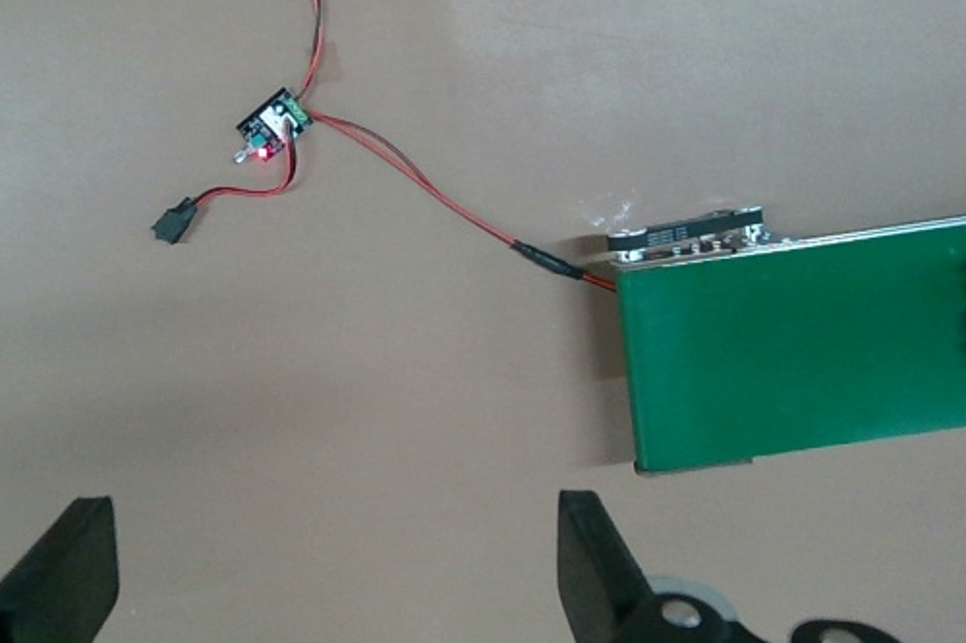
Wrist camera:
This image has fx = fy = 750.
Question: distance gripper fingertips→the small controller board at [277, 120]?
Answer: 43.8 cm

